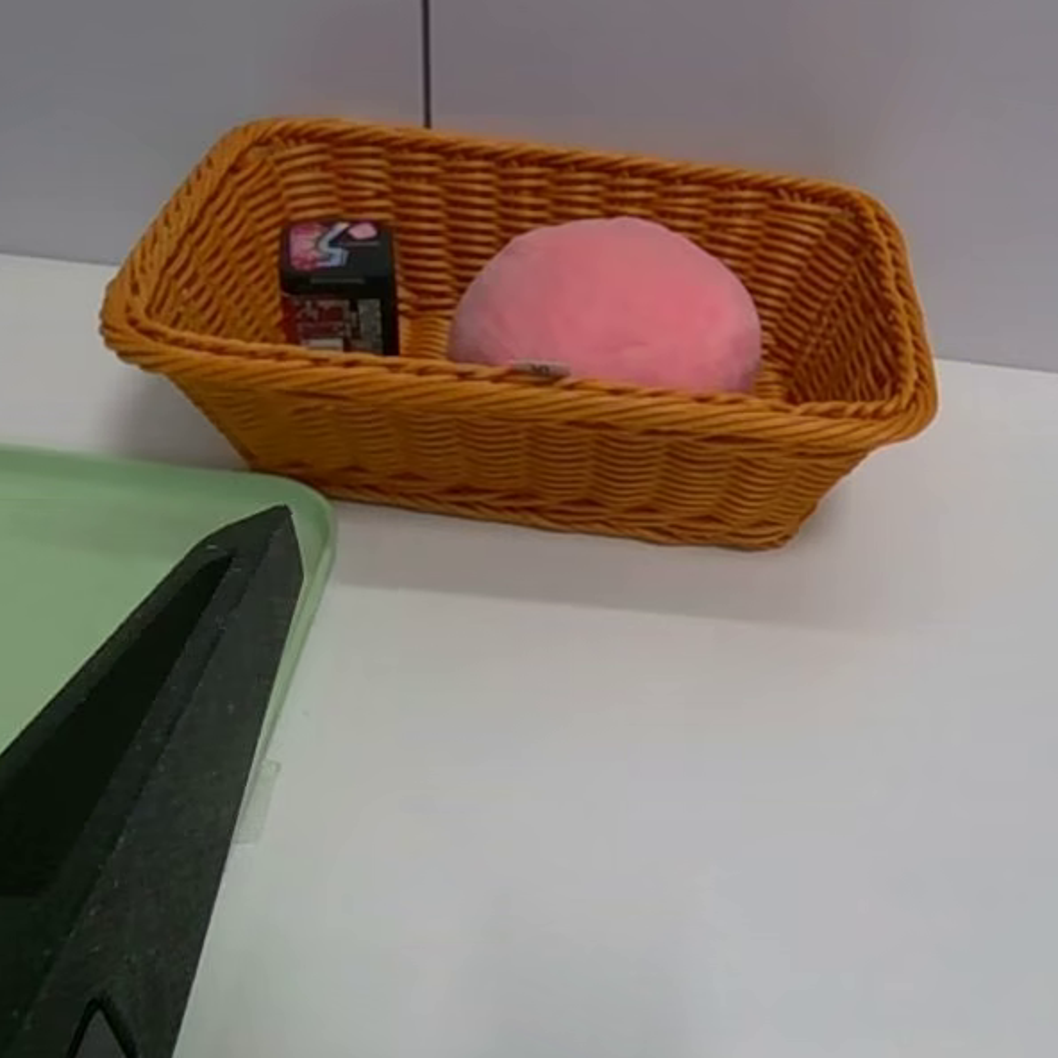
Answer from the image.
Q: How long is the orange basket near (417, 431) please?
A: 289 millimetres
